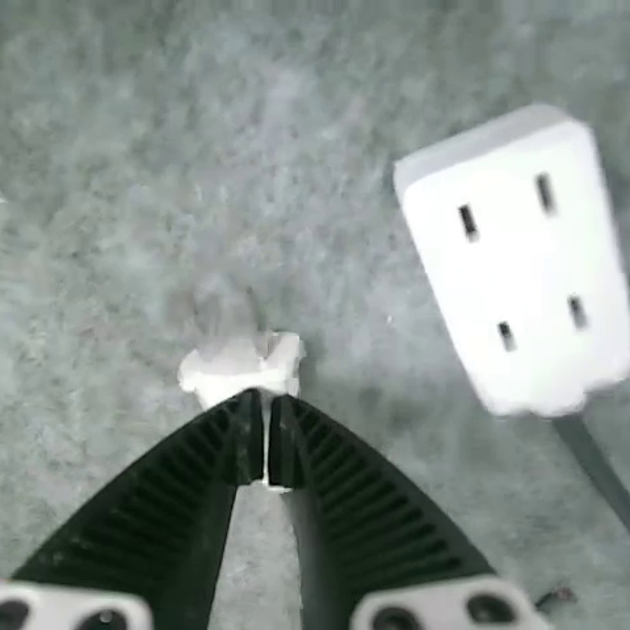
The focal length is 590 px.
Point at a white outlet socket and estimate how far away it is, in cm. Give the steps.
Pixel: (523, 263)
Edge pixels: (479, 126), (584, 399)
Size in the image = sqrt((584 - 479)^2 + (399 - 126)^2) = 292 px
Physical size: about 5.3 cm
Distance from the camera = focal length * physical size / size in the image = 590 * 5.3 / 292 = 10.7 cm
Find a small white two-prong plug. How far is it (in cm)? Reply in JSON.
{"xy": [240, 369], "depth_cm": 12.0}
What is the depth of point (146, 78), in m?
0.104
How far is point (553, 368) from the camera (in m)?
0.106
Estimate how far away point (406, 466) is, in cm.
14.1
